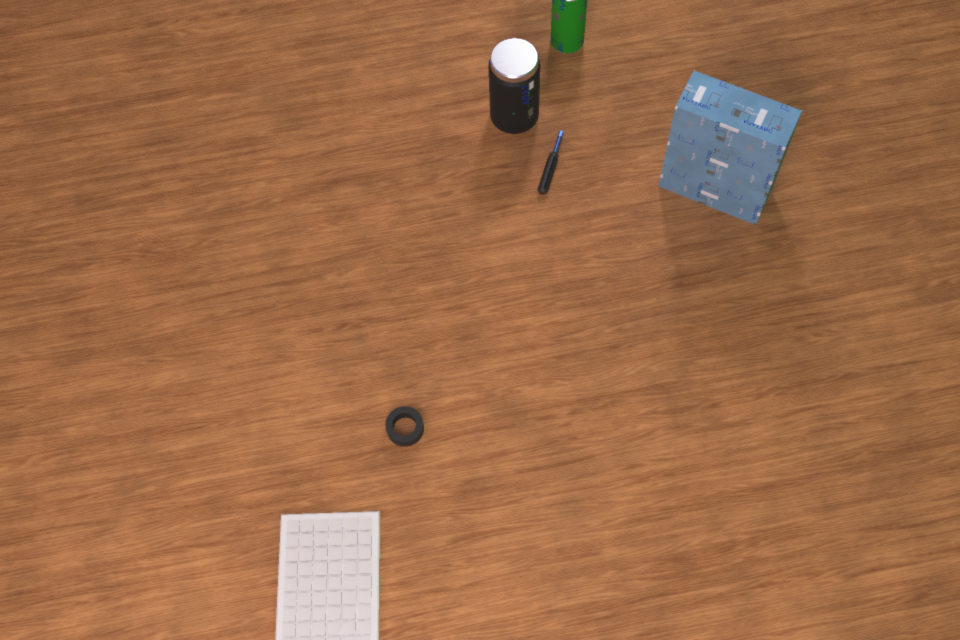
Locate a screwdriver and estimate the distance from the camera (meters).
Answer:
[550, 167], 1.738 meters

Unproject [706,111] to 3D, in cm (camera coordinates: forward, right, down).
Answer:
(154.4, 30.0, -27.6)

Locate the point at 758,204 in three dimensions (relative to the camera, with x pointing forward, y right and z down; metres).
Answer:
(1.656, 0.396, -0.164)

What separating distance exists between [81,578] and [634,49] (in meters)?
1.127

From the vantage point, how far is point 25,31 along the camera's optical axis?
1.891m

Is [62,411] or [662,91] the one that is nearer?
[62,411]

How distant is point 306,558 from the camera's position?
150.2cm

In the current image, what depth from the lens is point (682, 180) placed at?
5.554ft

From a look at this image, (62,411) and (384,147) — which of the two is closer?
(62,411)

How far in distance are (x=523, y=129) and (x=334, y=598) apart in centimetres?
74.8

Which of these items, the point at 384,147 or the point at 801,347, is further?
the point at 384,147

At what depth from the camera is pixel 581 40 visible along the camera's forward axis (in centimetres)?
182.3

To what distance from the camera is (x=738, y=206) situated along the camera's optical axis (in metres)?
1.683

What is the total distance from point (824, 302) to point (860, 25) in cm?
49.8

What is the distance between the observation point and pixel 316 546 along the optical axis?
1.512 m

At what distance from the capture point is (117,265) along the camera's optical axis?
5.602 feet

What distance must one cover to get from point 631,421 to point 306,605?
493 millimetres

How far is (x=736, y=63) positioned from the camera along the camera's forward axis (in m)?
1.825
